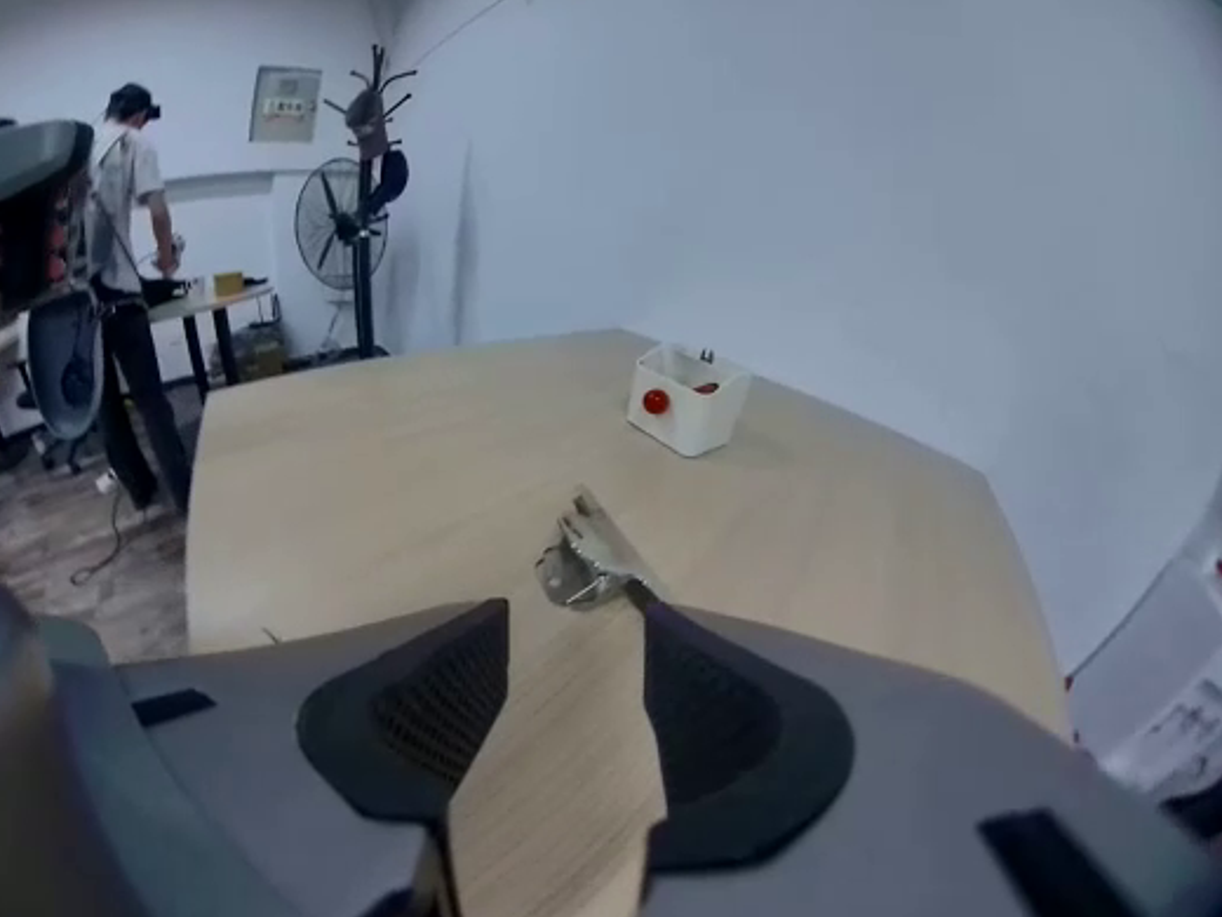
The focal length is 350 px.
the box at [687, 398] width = 14.4 cm
